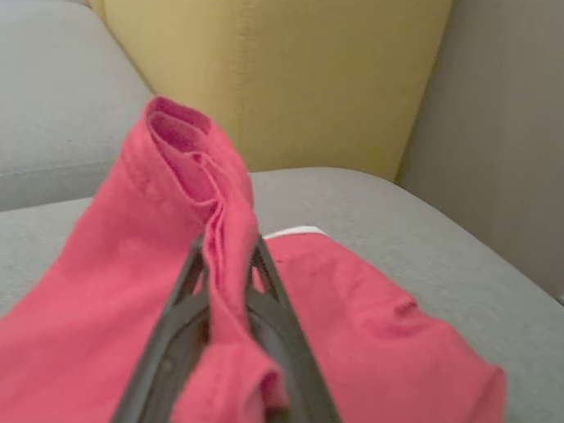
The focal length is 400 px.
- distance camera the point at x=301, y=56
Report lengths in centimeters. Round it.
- roughly 46 cm
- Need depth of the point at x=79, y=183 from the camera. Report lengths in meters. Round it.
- roughly 0.46 m
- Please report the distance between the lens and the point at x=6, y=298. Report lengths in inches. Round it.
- roughly 9 in
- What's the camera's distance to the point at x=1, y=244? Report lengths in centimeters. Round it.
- roughly 27 cm
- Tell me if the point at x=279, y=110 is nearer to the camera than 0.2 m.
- no
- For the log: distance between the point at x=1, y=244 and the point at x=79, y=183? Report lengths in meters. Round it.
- roughly 0.19 m
